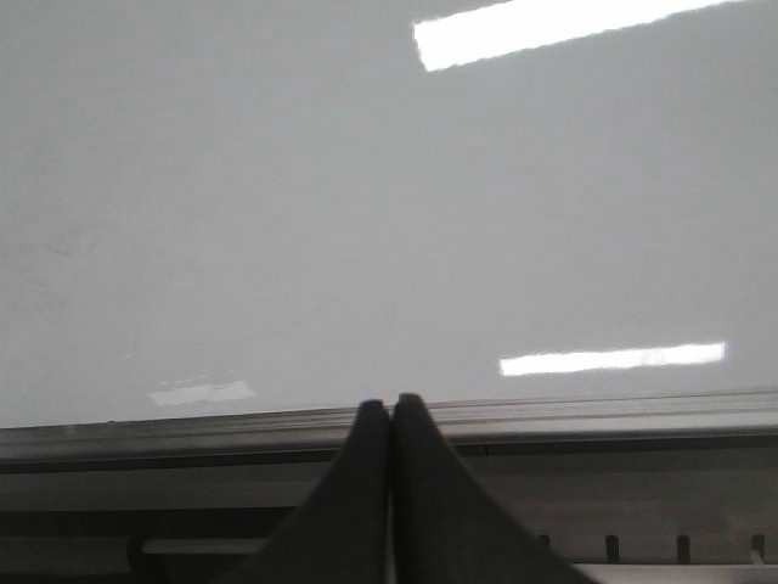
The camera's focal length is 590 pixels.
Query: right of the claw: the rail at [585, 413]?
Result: Yes
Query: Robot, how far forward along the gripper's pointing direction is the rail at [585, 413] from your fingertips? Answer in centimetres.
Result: Roughly 15.1 cm.
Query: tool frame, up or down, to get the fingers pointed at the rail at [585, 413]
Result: Down.
